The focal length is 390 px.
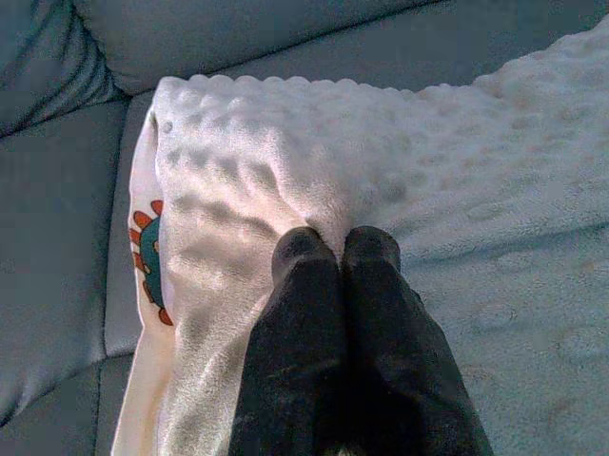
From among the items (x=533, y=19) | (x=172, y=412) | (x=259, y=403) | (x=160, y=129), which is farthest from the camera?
(x=533, y=19)

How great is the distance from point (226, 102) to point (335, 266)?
3.78 inches

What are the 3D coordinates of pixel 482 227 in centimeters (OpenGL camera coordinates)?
(4.9, 0.0, -10.7)

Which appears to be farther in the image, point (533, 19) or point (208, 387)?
point (533, 19)

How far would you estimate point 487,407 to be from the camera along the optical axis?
78 millimetres

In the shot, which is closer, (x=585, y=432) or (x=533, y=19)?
(x=585, y=432)

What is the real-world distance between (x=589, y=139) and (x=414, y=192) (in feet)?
0.20

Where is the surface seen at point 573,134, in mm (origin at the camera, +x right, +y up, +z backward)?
(92, 33, -133)

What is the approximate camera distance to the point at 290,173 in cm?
10.9

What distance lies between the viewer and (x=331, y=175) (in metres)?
0.11

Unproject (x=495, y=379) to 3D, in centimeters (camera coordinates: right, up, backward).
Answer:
(4.1, -3.3, -8.3)

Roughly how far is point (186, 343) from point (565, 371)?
0.09 meters

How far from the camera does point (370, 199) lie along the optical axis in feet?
0.38

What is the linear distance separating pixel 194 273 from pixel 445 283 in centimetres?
7.1

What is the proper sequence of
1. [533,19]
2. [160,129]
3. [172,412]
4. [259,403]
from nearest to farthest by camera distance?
[259,403] → [172,412] → [160,129] → [533,19]

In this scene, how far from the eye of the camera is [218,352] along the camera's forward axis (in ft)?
0.31

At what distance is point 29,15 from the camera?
1.120ft

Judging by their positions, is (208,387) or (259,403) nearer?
(259,403)

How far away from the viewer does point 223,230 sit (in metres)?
0.12

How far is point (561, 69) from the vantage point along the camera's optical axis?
6.33 inches

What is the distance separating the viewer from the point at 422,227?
0.374ft

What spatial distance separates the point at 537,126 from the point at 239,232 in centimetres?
11.8

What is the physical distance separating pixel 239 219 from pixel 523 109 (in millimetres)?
125
